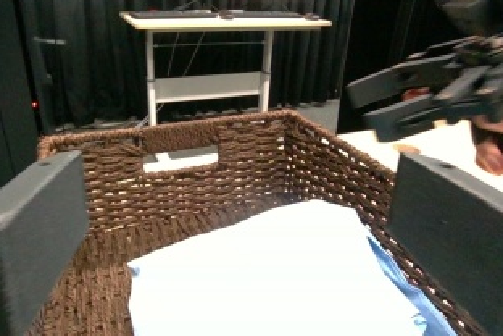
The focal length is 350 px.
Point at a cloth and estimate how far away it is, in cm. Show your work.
Position in the image: (268, 272)
Endpoints: (133, 268), (399, 268)
Size in pixels = 399 - 133 = 266 px
Actual size ≈ 20.8 cm
Distance from the camera = focal length · actual size / size in pixels = 350 · 20.8 / 266 = 27.4 cm
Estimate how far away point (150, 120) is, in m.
2.13
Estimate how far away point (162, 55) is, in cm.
225.4
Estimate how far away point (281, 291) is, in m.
0.25
